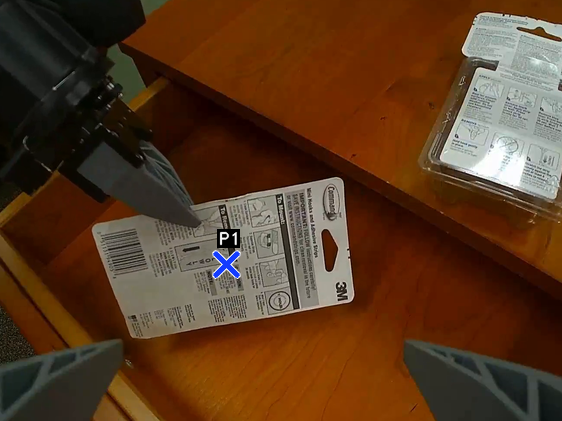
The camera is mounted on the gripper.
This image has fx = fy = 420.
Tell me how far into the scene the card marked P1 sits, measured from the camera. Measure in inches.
11.5 inches.
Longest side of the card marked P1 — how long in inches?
6.7 inches.
